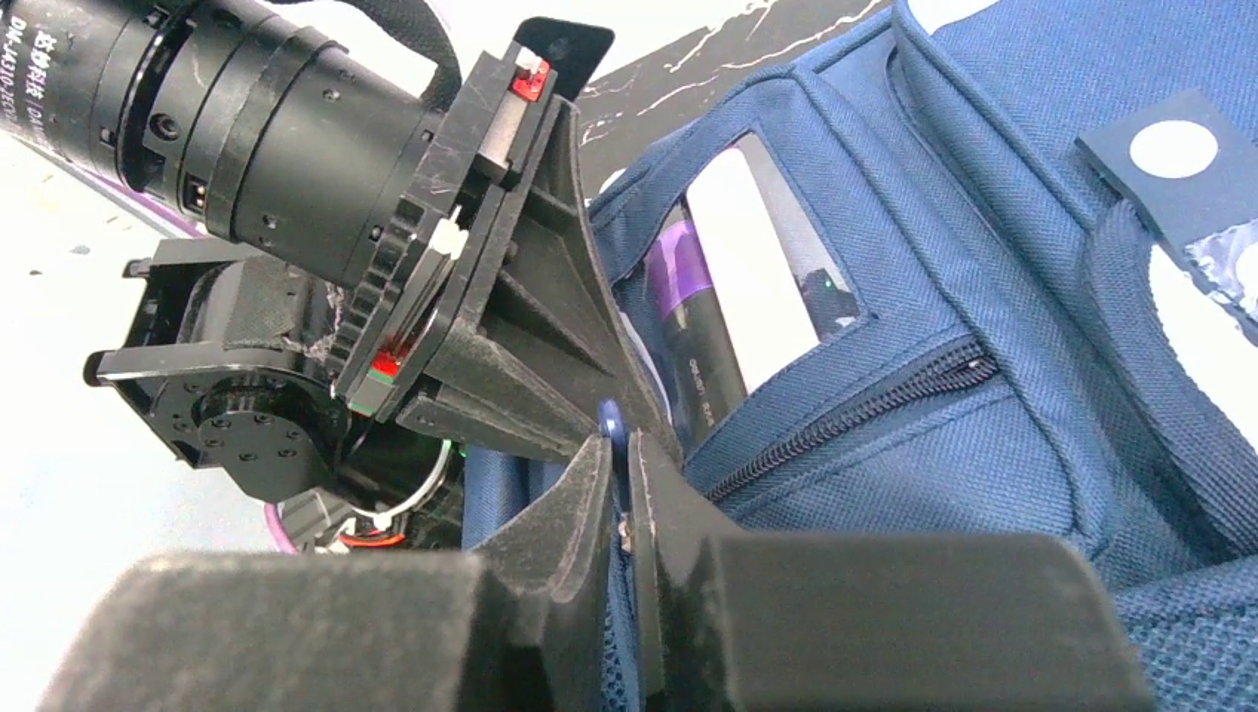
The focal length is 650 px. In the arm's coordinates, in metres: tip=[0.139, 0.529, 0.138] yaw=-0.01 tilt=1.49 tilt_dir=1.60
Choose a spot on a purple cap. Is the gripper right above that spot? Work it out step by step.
Purple cap: at (678, 278)
Spot straight below the gripper: (625, 466)
Error right in the picture ≈ 0.013 m
Error up in the picture ≈ 0.067 m
Picture right, in the arm's axes = (cos(yaw), sin(yaw)) = (cos(-0.01), sin(-0.01)) = (1.000, -0.010)
Picture up, in the arm's axes = (-sin(yaw), cos(yaw)) = (0.010, 1.000)
Move = error right * picture right + error up * picture up = 0.013 * (1.000, -0.010) + 0.067 * (0.010, 1.000) = (0.014, 0.067) m
New position = tip + move = (0.139, 0.529) + (0.014, 0.067) = (0.153, 0.596) m
Distance to move = sqrt(0.014^2 + 0.067^2) = 0.068 m
Lined up (within 0.02 m)? 0.068 >= 0.02, so no
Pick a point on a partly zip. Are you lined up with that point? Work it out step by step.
Partly zip: at (963, 370)
Spot straight below the gripper: (625, 466)
Error right in the picture ≈ 0.079 m
Error up in the picture ≈ 0.003 m
Picture right, in the arm's axes = (cos(yaw), sin(yaw)) = (cos(-0.01), sin(-0.01)) = (1.000, -0.010)
Picture up, in the arm's axes = (-sin(yaw), cos(yaw)) = (0.010, 1.000)
Move = error right * picture right + error up * picture up = 0.079 * (1.000, -0.010) + 0.003 * (0.010, 1.000) = (0.079, 0.002) m
New position = tip + move = (0.139, 0.529) + (0.079, 0.002) = (0.218, 0.531) m
Distance to move = sqrt(0.079^2 + 0.002^2) = 0.079 m
Lined up (within 0.02 m)? 0.079 >= 0.02, so no
